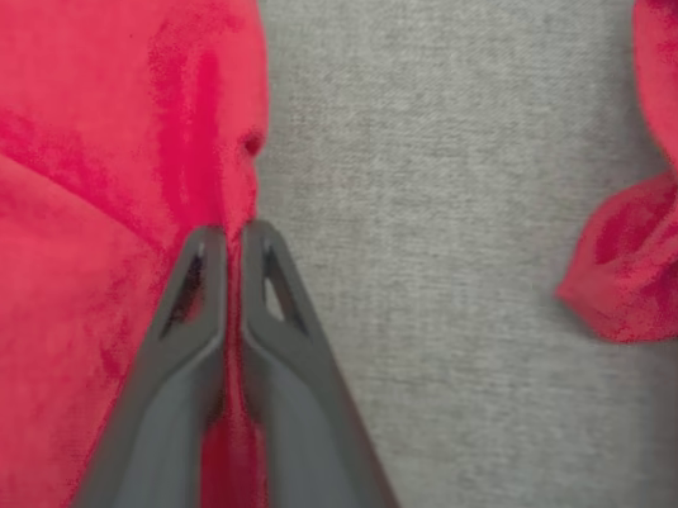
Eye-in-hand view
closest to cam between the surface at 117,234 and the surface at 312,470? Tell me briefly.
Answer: The surface at 312,470.
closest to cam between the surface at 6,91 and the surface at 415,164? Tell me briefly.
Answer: The surface at 6,91.
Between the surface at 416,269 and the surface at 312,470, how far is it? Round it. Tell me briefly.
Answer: Somewhere around 8 centimeters.
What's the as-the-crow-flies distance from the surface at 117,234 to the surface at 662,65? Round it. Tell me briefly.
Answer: 12 centimeters
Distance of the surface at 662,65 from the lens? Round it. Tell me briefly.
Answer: I'd estimate 14 centimeters.
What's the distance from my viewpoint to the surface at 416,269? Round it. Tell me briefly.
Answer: Estimated at 14 centimeters.
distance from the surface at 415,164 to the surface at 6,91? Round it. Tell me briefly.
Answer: Straight line: 9 centimeters.
